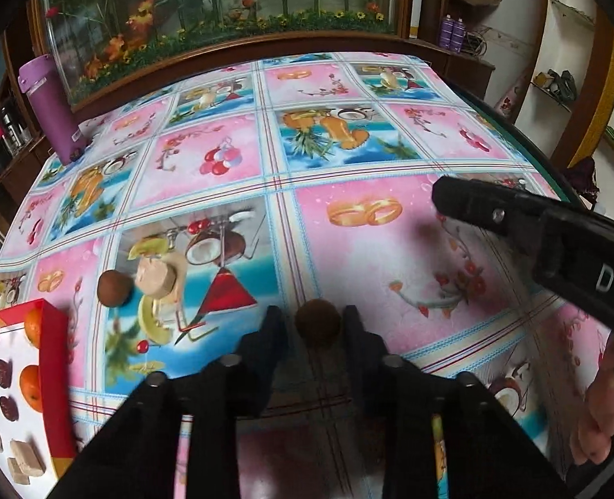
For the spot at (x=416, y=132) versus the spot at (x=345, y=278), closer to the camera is the spot at (x=345, y=278).
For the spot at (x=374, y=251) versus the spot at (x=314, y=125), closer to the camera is the spot at (x=374, y=251).
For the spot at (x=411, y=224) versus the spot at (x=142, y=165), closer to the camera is the spot at (x=411, y=224).
